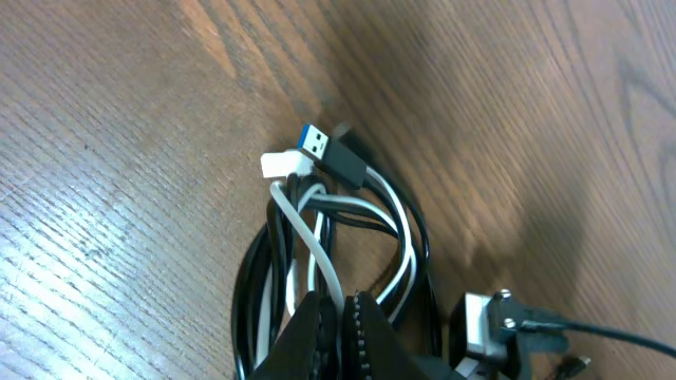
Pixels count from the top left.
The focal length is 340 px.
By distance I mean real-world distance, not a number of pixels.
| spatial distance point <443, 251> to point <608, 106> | 7.9 inches |
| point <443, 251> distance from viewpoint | 9.4 inches |
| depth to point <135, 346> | 6.9 inches |
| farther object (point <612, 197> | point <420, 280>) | point <612, 197> |
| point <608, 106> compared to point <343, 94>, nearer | point <343, 94> |
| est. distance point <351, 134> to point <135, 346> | 6.4 inches |
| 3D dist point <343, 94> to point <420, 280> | 5.0 inches |
